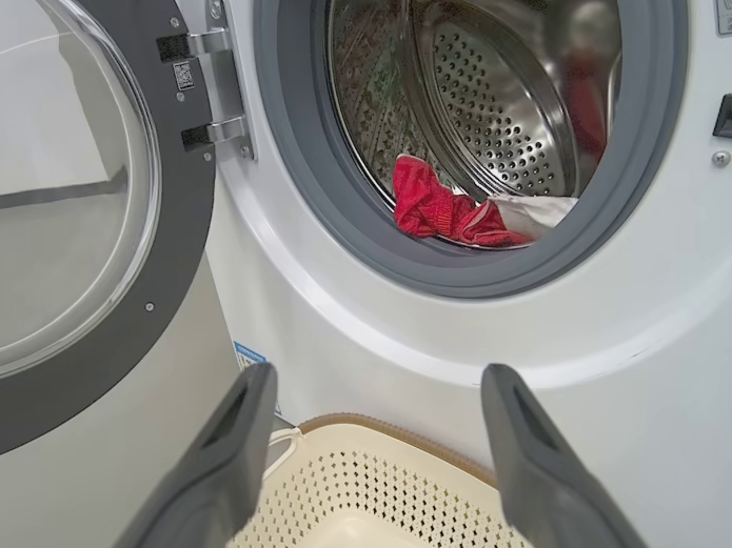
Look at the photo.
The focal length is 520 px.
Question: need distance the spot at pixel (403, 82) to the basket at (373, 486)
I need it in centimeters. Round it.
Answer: ~58cm

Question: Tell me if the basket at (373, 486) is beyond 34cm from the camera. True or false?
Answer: true

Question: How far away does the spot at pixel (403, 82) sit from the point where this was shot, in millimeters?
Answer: ~803mm

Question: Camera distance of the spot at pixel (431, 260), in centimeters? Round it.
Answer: ~48cm

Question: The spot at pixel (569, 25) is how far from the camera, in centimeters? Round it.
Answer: ~66cm

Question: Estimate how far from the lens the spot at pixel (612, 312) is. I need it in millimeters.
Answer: ~368mm

